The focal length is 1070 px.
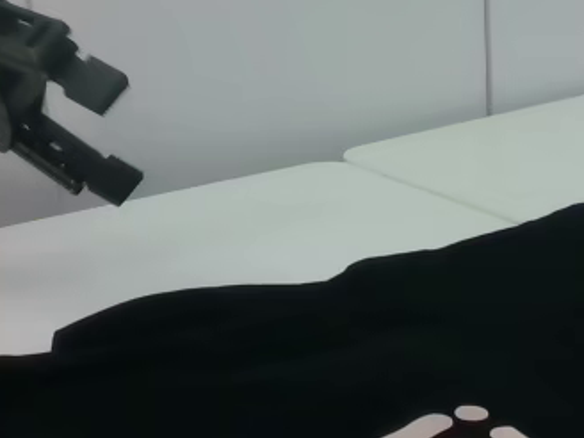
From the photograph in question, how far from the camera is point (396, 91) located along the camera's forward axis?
3.100 ft

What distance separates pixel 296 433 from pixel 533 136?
0.501 meters

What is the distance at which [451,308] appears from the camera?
1.829 feet

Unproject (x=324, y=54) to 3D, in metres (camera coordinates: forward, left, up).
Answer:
(0.909, -0.028, 0.140)

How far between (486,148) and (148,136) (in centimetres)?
27.1

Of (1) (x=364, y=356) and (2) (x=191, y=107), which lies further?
(2) (x=191, y=107)

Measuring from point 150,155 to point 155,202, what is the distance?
3.22 inches

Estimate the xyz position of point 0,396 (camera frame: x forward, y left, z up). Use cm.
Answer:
(50.0, 13.0, -7.9)

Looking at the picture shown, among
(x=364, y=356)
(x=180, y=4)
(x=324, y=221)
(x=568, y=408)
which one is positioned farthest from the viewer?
(x=180, y=4)

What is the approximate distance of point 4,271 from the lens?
688mm

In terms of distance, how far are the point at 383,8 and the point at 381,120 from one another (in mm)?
99

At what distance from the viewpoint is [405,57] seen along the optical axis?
0.940m

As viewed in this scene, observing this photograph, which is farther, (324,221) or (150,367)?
(324,221)

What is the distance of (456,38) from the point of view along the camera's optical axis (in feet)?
3.137

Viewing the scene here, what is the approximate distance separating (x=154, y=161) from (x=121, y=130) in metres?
0.036

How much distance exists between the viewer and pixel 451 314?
0.553 metres

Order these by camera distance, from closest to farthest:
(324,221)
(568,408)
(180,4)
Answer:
1. (568,408)
2. (324,221)
3. (180,4)

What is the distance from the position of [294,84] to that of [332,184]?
0.135m

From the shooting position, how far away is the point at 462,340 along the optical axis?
52.1cm

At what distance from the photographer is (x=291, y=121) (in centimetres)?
91.2

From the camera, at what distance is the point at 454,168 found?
0.818 m

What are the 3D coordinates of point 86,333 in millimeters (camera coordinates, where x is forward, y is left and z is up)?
(557, 103, -58)

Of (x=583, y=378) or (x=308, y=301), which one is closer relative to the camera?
(x=583, y=378)
